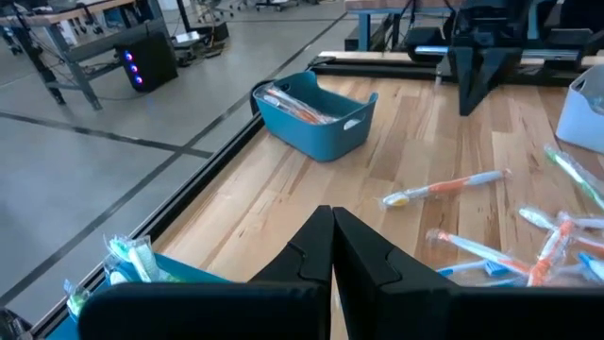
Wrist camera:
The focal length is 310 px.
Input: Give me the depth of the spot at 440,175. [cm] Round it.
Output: Around 45 cm.
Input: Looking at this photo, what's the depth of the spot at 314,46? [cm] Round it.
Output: It's 384 cm away.
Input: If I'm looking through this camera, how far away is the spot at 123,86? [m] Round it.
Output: The depth is 3.51 m.
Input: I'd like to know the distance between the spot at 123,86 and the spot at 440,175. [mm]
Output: About 3959 mm, straight-line.
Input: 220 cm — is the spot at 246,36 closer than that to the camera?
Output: No
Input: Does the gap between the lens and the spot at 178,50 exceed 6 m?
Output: No
